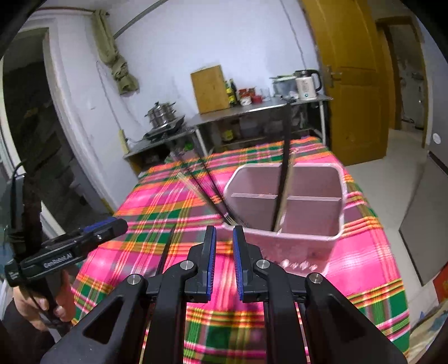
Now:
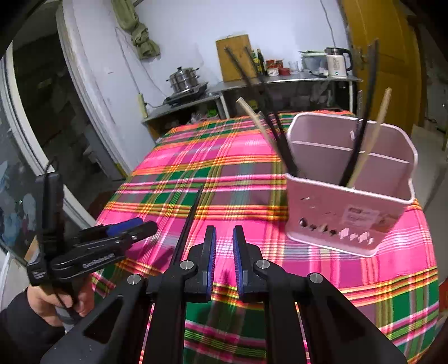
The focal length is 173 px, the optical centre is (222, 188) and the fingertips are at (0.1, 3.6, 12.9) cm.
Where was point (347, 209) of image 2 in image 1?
[277, 248]
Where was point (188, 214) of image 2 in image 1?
[162, 251]
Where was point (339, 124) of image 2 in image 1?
[276, 173]
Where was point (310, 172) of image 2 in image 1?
[249, 218]
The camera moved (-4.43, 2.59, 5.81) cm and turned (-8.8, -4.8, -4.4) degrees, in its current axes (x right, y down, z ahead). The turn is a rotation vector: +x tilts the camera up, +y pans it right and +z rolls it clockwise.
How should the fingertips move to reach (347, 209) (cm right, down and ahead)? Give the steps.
Same point in image 1: (277, 248)
Lens distortion: too large to triangulate
Estimated depth ≈ 13.5 cm
Right of the camera ≈ 12.1 cm
Down from the camera ≈ 2.0 cm
Offset = (right, down, depth) − fingertips = (12.1, 2.0, 13.5) − (0.1, 3.6, 12.9) = (12.0, -1.6, 0.6) cm
Would closing now pinch that exact spot? no
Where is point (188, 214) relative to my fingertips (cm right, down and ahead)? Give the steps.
Same point in image 1: (162, 251)
Lens distortion: too large to triangulate
Estimated depth ≈ 31.1 cm
Right of the camera ≈ -6.3 cm
Down from the camera ≈ 4.8 cm
Offset = (right, down, depth) − fingertips = (-6.3, 4.8, 31.1) − (0.1, 3.6, 12.9) = (-6.4, 1.2, 18.2) cm
Would closing now pinch that exact spot? no
